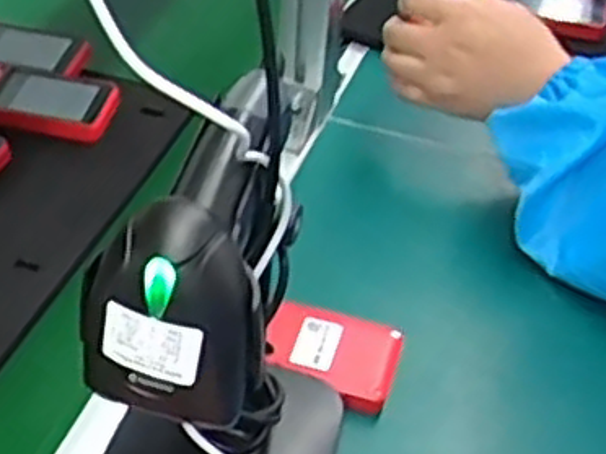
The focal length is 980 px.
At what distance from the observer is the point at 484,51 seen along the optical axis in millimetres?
724

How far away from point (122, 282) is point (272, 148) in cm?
8.3

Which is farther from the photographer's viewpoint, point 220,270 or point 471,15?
point 471,15

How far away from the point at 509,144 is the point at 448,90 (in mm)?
71

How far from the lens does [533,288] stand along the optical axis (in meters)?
0.694

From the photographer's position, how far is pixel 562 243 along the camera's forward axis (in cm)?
67.3

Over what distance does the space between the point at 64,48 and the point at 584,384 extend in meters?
0.508

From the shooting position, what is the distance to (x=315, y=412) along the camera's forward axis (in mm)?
574

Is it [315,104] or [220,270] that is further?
[315,104]

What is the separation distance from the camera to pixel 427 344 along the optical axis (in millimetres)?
664

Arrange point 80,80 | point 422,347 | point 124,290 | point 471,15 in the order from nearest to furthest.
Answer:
point 124,290 < point 422,347 < point 471,15 < point 80,80

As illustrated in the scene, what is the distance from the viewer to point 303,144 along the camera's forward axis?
79.4cm

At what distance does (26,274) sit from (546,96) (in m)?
0.374

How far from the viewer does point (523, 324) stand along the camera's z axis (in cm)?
67.9

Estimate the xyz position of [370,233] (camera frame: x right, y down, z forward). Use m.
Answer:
(0.052, 0.005, 0.766)

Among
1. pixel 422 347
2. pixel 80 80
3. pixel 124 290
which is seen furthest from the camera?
pixel 80 80

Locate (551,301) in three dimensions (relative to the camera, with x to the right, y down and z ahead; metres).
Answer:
(0.169, 0.052, 0.684)

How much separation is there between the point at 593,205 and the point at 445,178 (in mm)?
144

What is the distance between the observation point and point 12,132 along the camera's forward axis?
0.759 meters

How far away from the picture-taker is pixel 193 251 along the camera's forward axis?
35.8 centimetres

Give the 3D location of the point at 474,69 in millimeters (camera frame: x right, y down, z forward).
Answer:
(123, -113, 727)

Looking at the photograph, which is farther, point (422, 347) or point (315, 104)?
point (315, 104)

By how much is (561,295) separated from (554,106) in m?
0.127
